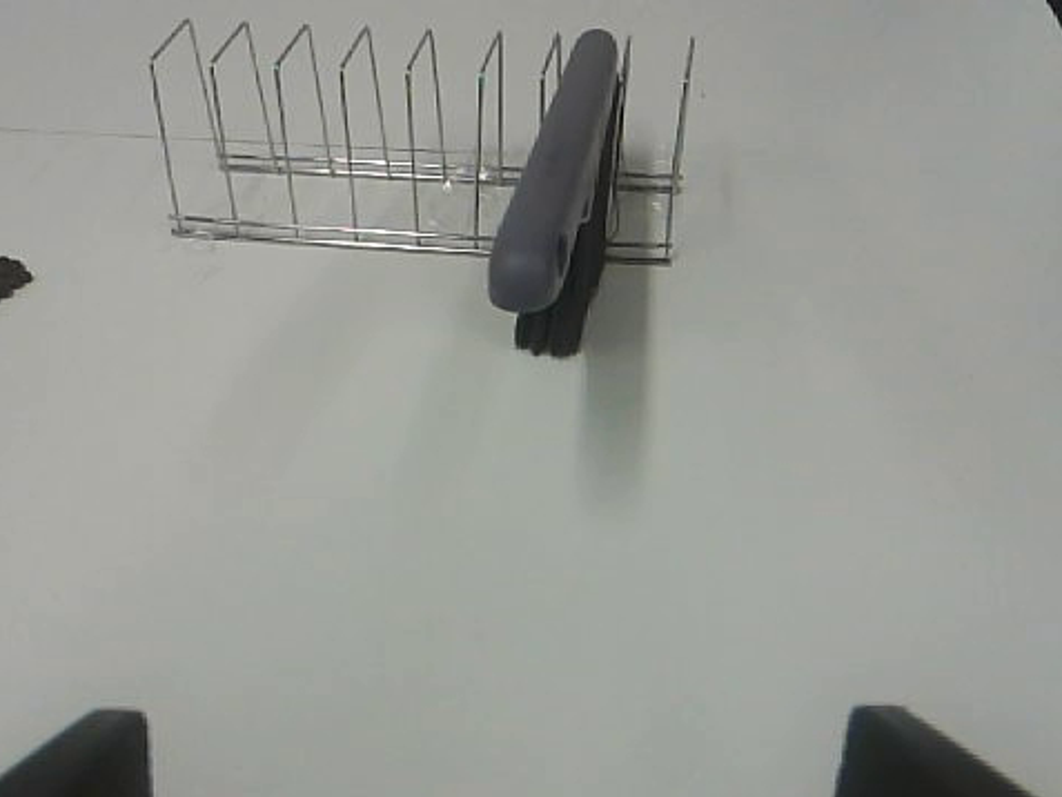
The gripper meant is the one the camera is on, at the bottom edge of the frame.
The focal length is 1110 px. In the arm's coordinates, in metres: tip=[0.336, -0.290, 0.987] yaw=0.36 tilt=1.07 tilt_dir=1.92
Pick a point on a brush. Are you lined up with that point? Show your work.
Brush: at (562, 190)
Going straight down, the gripper lands: below the picture
Gap right in the picture ≈ 0.037 m
Gap up in the picture ≈ 0.329 m
Picture right, in the arm's axes = (cos(yaw), sin(yaw)) = (cos(0.36), sin(0.36)) = (0.936, 0.352)
Picture up, in the arm's axes = (-sin(yaw), cos(yaw)) = (-0.352, 0.936)
Move = gap right × picture right + gap up × picture up = 0.037 × (0.936, 0.352) + 0.329 × (-0.352, 0.936) = (-0.081, 0.321) m
Goal = tip + move = (0.336, -0.290) + (-0.081, 0.321) = (0.255, 0.031) m
Length of the move = √((-0.081)² + 0.321²) = 0.331 m
Lined up (within 0.02 m)? 0.331 ≥ 0.02, so no
